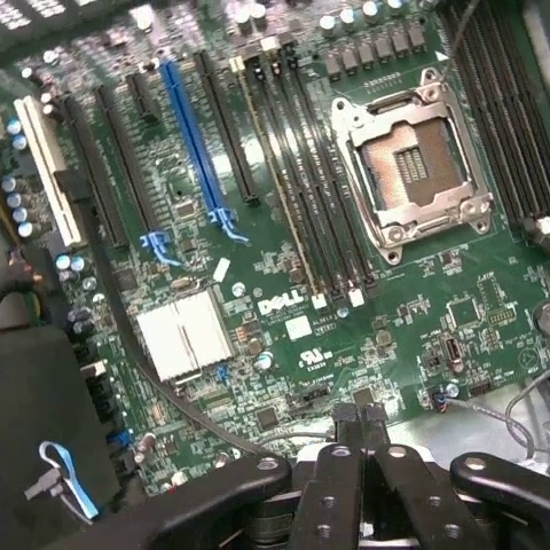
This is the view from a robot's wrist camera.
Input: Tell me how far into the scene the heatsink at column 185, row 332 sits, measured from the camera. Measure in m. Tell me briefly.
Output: The depth of the heatsink at column 185, row 332 is 0.261m.
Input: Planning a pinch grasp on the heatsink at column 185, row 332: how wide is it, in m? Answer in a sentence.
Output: The real-world width of the heatsink at column 185, row 332 is close to 0.045m.
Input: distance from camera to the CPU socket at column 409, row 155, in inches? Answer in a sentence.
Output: Looking through the camera, the CPU socket at column 409, row 155 is about 10.5in away.
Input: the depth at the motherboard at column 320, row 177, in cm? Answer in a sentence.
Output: From the lens, the motherboard at column 320, row 177 is about 26.4cm away.
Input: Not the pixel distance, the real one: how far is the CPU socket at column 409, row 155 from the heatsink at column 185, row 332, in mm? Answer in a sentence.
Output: Taking depth into account, the CPU socket at column 409, row 155 and the heatsink at column 185, row 332 are 167mm apart.
